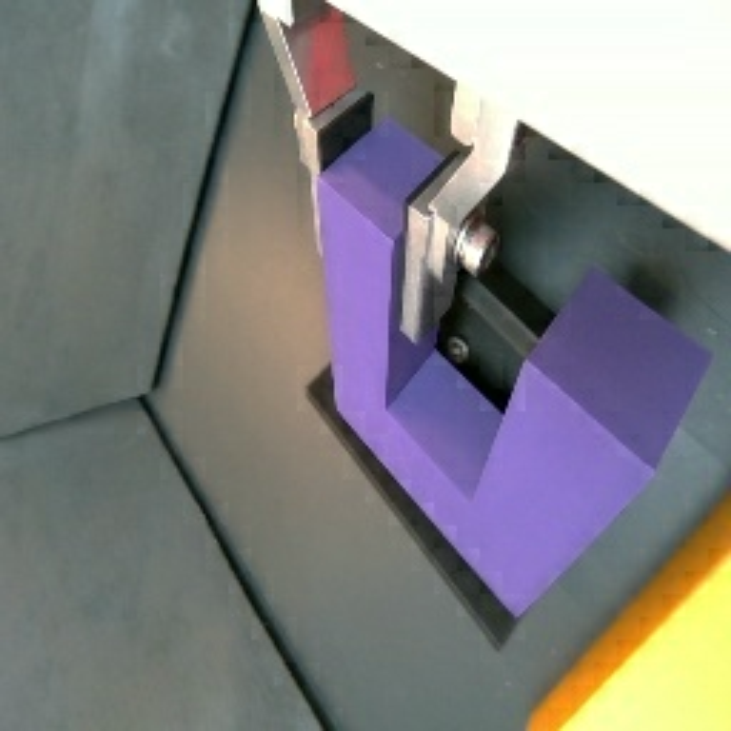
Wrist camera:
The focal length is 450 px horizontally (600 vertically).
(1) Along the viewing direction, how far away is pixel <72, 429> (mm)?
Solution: 369 mm or so.
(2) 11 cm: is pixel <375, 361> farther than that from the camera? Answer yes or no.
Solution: Yes.
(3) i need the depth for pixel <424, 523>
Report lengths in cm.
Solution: The camera is 19.2 cm from pixel <424, 523>.
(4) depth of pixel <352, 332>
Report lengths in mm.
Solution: Looks like 160 mm.
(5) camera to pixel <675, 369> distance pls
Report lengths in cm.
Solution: Approximately 10.0 cm.
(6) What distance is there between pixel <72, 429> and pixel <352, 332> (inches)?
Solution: I'd say 12.6 in.
